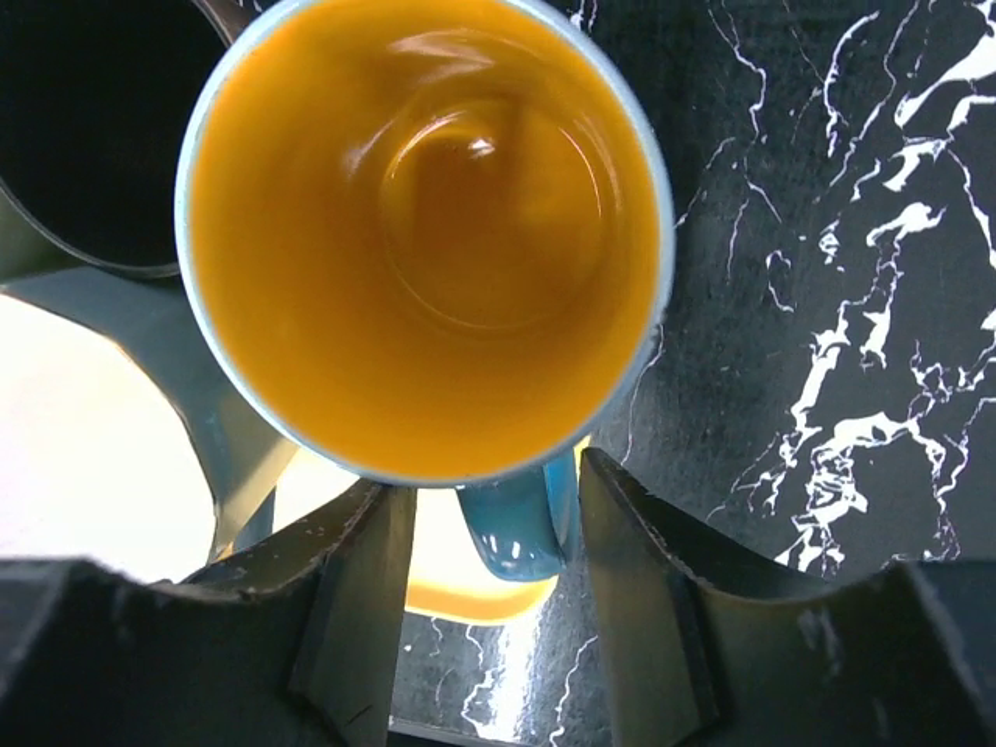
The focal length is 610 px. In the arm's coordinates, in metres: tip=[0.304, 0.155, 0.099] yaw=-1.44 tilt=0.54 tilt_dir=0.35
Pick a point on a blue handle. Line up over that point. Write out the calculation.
Blue handle: at (523, 517)
Spot straight below the gripper: (496, 459)
Gap right in the picture ≈ 0.008 m
Gap up in the picture ≈ -0.007 m
Picture right, in the arm's axes = (cos(yaw), sin(yaw)) = (cos(-1.44), sin(-1.44)) = (0.130, -0.991)
Picture up, in the arm's axes = (-sin(yaw), cos(yaw)) = (0.991, 0.130)
Move = gap right × picture right + gap up × picture up = 0.008 × (0.130, -0.991) + (-0.007) × (0.991, 0.130) = (-0.006, -0.009) m
Target = tip + move = (0.304, 0.155) + (-0.006, -0.009) = (0.298, 0.146) m
Distance to move = √((-0.006)² + (-0.009)²) = 0.011 m
Already lined up (within 0.02 m)? 0.011 < 0.02, so yes
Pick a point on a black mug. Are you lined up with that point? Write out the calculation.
Black mug: at (101, 77)
Spot straight below the gripper: (496, 459)
Gap right in the picture ≈ -0.097 m
Gap up in the picture ≈ 0.089 m
Picture right, in the arm's axes = (cos(yaw), sin(yaw)) = (cos(-1.44), sin(-1.44)) = (0.130, -0.991)
Picture up, in the arm's axes = (-sin(yaw), cos(yaw)) = (0.991, 0.130)
Move = gap right × picture right + gap up × picture up = -0.097 × (0.130, -0.991) + 0.089 × (0.991, 0.130) = (0.076, 0.108) m
Target = tip + move = (0.304, 0.155) + (0.076, 0.108) = (0.380, 0.263) m
Distance to move = √(0.076² + 0.108²) = 0.132 m
Lined up (within 0.02 m)? 0.132 ≥ 0.02, so no
